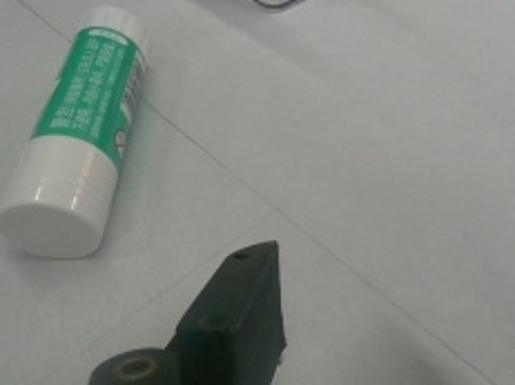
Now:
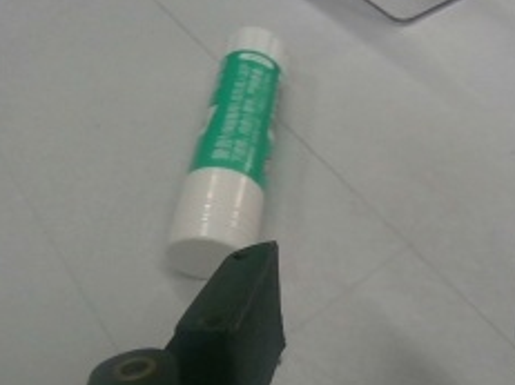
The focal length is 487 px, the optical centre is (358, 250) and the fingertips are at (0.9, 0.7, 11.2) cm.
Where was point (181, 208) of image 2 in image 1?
[15, 175]
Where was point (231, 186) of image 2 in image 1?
[75, 154]
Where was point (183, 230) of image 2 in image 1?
[16, 197]
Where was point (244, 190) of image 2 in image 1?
[90, 159]
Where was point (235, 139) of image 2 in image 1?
[78, 108]
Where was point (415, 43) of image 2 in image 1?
[288, 27]
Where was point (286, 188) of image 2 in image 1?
[148, 164]
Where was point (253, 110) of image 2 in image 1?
[100, 82]
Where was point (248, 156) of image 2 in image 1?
[94, 125]
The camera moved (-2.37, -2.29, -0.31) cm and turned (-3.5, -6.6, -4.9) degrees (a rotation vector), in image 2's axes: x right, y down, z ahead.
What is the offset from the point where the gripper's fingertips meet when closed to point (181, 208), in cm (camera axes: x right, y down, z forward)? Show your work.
In image 1: (15, 175)
Lens distortion: small
Without the rotation = (15, 175) rotated by (3.5, 6.6, 4.9) degrees = (98, 125)
Shift in x = 98 - 181 = -83 px
Pixels from centre = 98 - 358 = -260 px
Depth = (focal length · move right - pixels from centre · move ahead) / shift = (487 · (-2.37) - (-260) · (-0.31)) / (-83) = (-1154.19 - 80.6) / (-83) = -1234.79 / (-83) = 14.9 cm
Right of the camera = (x - centre x) · depth / focal length = (181 - 358) · 14.9 / 487 = -5.4 cm
Down from the camera = (y - centre y) · depth / focal length = (208 - 250) · 14.9 / 487 = -1.3 cm
Offset = (right, down, depth) - fingertips = (-5.4, -1.3, 14.9) - (0.9, 0.7, 11.2) = (-6.3, -2.0, 3.7) cm
Is that point where the fingertips would close? no
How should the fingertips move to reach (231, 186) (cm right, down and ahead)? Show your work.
In image 1: (75, 154)
Lens distortion: small
Without the rotation = (75, 154) rotated by (3.5, 6.6, 4.9) degrees = (152, 108)
Shift in x = 152 - 231 = -79 px
Pixels from centre = 152 - 358 = -206 px
Depth = (focal length · move right - pixels from centre · move ahead) / shift = (487 · (-2.37) - (-206) · (-0.31)) / (-79) = (-1154.19 - 63.86) / (-79) = -1218.05 / (-79) = 15.4 cm
Right of the camera = (x - centre x) · depth / focal length = (231 - 358) · 15.4 / 487 = -4.0 cm
Down from the camera = (y - centre y) · depth / focal length = (186 - 250) · 15.4 / 487 = -2.0 cm
Offset = (right, down, depth) - fingertips = (-4.0, -2.0, 15.4) - (0.9, 0.7, 11.2) = (-4.9, -2.7, 4.2) cm
Is that point where the fingertips would close? no
